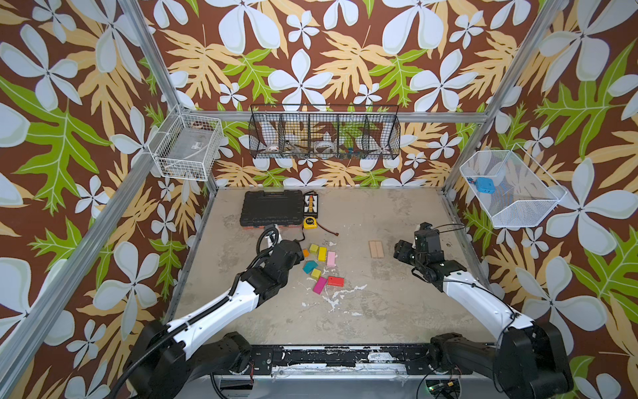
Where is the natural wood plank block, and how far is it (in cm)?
(376, 250), 99.0 cm
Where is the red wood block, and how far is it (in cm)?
(337, 281), 92.0 cm
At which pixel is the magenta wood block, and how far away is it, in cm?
(318, 287), 90.4 cm
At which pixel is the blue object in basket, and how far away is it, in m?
(486, 185), 0.874 m
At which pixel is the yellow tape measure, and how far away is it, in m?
(309, 222), 1.070 m
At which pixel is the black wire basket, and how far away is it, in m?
(282, 131), 0.982 m
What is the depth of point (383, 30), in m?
0.74
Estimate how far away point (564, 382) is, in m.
0.41
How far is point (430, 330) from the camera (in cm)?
82.0
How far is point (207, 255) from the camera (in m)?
1.00
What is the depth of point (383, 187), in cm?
125.4
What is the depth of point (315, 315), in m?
0.85
